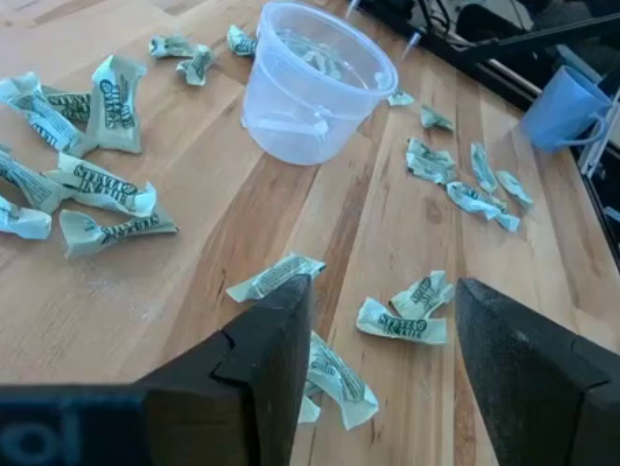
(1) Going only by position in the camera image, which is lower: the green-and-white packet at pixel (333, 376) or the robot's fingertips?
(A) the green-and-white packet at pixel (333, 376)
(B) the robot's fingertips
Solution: A
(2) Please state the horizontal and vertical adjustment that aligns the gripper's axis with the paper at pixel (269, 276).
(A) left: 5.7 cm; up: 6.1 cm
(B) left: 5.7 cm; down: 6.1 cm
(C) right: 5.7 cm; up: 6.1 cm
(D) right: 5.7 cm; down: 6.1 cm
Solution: B
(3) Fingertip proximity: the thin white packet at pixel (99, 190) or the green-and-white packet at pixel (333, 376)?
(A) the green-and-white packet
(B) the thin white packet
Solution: A
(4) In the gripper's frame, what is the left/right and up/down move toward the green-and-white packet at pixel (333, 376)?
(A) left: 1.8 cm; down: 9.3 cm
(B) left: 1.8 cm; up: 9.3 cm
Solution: A
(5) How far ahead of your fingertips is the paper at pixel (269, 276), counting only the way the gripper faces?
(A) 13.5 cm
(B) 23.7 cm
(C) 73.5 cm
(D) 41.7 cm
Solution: A
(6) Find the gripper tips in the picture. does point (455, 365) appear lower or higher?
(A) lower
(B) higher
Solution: A
